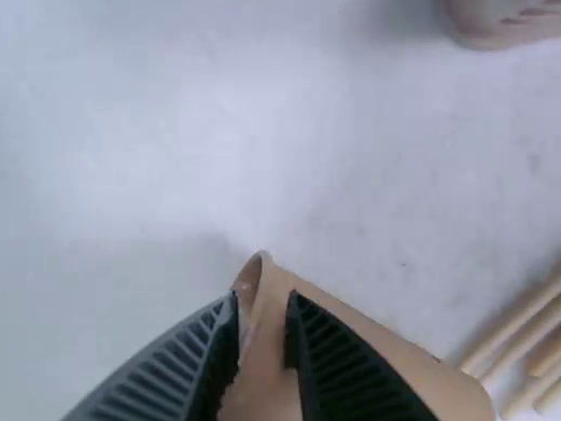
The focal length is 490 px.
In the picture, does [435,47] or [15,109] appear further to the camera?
[15,109]

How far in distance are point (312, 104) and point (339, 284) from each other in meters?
0.068

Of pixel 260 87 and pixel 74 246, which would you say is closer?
pixel 260 87

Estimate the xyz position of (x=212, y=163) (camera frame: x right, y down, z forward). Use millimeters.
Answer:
(-26, -18, 186)

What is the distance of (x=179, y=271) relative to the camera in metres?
0.198

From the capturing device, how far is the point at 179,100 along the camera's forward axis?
183mm

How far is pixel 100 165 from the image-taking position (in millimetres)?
194

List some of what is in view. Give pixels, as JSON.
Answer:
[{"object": "paper cup", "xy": [446, 394]}]

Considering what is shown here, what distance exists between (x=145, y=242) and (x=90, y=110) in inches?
2.21

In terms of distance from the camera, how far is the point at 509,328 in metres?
0.176

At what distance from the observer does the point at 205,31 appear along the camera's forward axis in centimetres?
17.6

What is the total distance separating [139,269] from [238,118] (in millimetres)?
76

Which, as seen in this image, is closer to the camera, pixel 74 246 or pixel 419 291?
pixel 419 291

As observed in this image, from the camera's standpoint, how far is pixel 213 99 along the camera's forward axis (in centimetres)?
18.0

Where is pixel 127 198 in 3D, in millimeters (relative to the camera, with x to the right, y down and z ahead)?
(-62, -5, 195)

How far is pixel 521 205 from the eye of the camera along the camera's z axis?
6.69 inches

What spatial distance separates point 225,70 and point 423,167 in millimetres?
79

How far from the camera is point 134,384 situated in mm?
94
